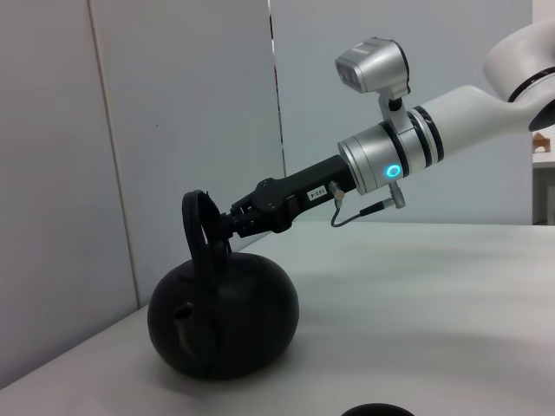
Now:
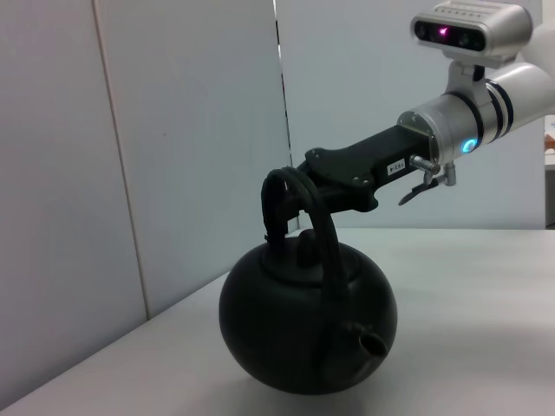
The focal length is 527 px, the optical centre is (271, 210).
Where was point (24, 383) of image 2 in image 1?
[16, 370]
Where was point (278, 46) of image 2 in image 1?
[272, 41]
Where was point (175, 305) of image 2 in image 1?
hidden
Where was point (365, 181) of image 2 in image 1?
moved
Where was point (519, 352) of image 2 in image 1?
[500, 343]
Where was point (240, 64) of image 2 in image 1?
[233, 59]
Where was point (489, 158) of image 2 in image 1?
[478, 155]
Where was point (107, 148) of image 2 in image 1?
[100, 140]
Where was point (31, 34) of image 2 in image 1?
[25, 26]
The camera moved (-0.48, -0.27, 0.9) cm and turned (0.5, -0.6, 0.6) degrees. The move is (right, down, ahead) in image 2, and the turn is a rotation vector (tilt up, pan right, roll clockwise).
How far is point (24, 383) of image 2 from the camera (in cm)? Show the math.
Match in image 1: (16, 370)
Lens distortion: small
Corrected for the turn = (16, 370) rotated by (-0.5, 0.6, -0.6) degrees = (24, 377)
Disparity in y = 377 - 383 = -6 px, too small to triangulate
Depth by eye ≈ 48.3 cm
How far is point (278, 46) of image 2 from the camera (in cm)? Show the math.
Match in image 1: (272, 41)
Lens distortion: small
Corrected for the turn = (272, 41) rotated by (-0.5, 0.6, -0.6) degrees = (276, 46)
Disparity in x = 276 - 278 = -2 px, too small to triangulate
Depth by eye ≈ 88.2 cm
